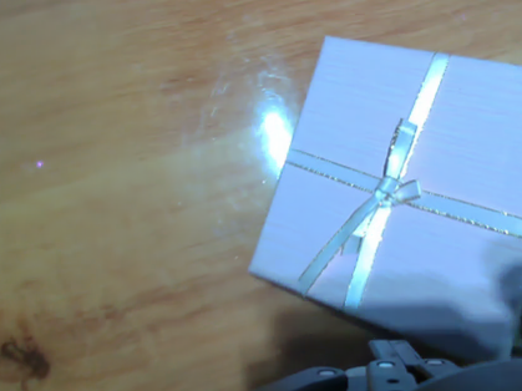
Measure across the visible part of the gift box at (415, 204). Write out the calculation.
Physical size ≈ 15.0 cm
Endpoints: (376, 322), (464, 58)
Size in the image = √((464 - 376)² + (322 - 58)²) = 278 px
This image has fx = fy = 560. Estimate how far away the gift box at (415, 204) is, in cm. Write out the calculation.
Distance = focal length × physical size / size in the image = 560 × 15.0 / 278 = 30.2 cm
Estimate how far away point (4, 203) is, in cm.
36.7
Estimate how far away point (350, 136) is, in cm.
32.4
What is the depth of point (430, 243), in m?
0.30
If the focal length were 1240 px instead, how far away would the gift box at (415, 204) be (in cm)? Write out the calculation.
Distance = focal length × physical size / size in the image = 1240 × 15.0 / 278 = 66.9 cm
